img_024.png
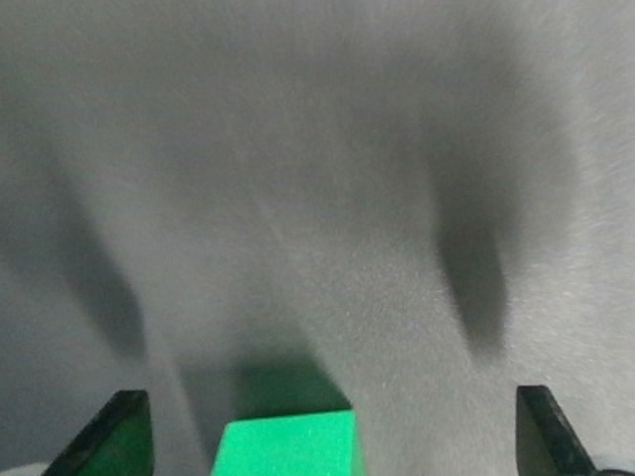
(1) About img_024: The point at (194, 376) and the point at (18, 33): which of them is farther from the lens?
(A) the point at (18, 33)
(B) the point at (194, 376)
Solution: B
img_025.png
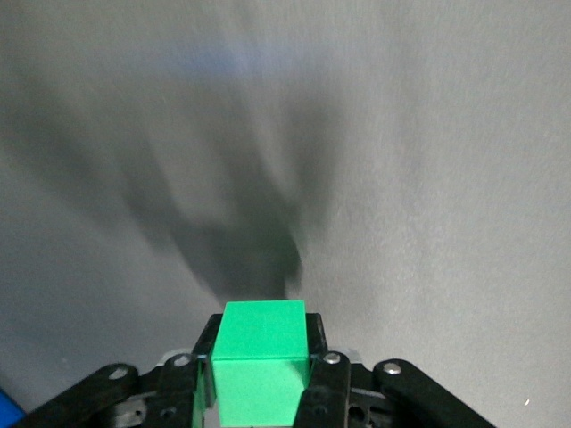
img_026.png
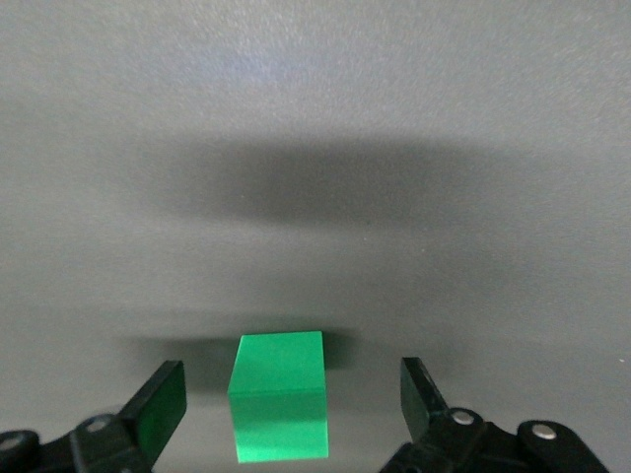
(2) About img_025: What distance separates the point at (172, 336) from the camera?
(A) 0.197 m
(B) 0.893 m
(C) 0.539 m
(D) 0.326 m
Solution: A
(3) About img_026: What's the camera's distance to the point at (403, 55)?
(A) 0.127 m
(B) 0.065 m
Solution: A
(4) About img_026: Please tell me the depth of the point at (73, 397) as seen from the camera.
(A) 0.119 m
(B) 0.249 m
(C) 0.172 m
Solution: C
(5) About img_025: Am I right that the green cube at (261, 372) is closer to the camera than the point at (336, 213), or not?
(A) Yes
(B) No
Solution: A
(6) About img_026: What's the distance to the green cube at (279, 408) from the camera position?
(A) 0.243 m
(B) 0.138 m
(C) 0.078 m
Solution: B
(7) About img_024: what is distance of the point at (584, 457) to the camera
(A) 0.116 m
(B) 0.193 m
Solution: A
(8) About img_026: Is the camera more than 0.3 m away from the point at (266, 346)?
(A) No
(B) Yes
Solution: A
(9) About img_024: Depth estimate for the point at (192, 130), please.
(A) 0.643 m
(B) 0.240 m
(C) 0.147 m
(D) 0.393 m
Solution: C
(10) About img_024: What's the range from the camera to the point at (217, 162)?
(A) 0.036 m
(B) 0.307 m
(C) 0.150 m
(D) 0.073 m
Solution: C
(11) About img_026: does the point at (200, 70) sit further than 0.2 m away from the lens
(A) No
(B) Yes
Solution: A
